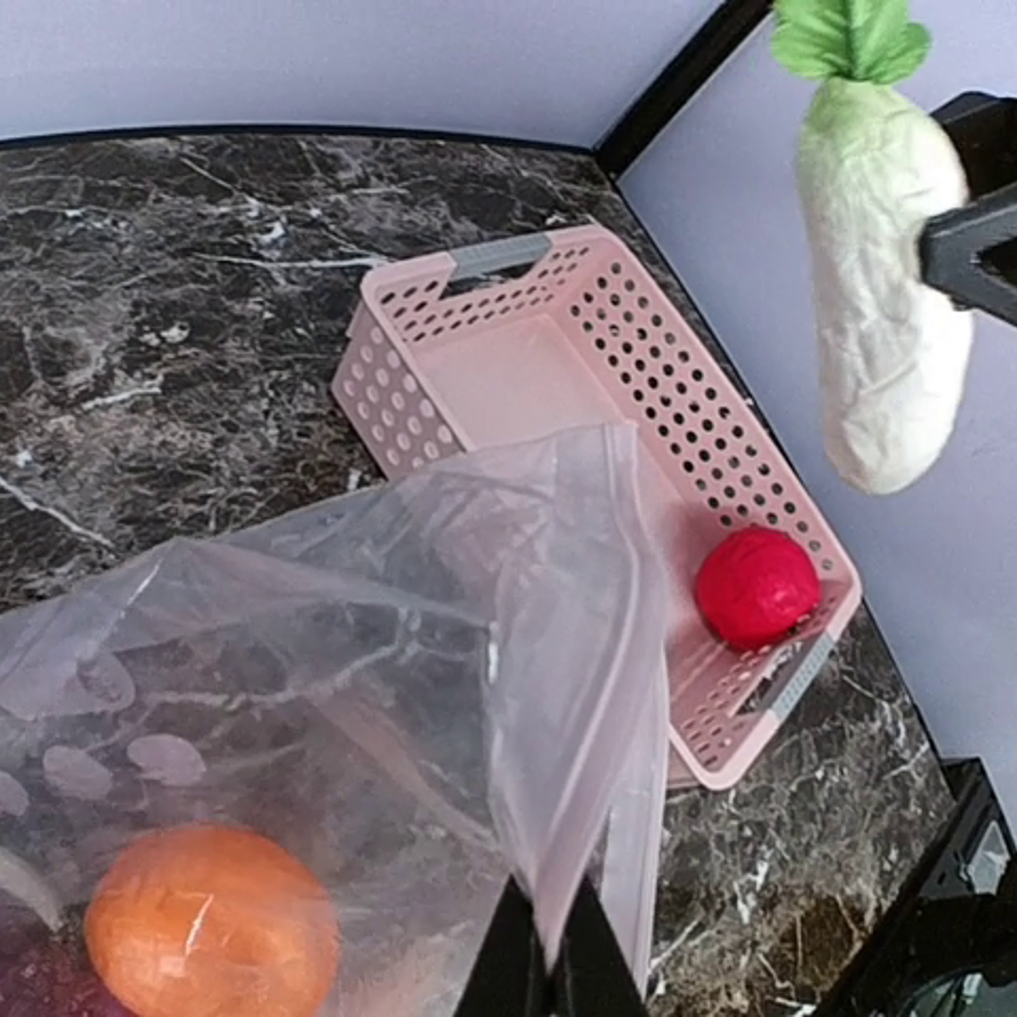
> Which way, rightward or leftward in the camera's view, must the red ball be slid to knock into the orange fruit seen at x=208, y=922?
leftward
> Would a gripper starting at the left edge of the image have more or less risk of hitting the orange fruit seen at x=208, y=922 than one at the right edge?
more
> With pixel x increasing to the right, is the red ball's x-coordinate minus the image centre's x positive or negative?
positive
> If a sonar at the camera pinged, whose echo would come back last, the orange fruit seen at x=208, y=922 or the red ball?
the red ball
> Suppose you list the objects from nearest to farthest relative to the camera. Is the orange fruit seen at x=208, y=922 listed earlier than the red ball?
yes
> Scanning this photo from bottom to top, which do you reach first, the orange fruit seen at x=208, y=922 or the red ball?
the orange fruit
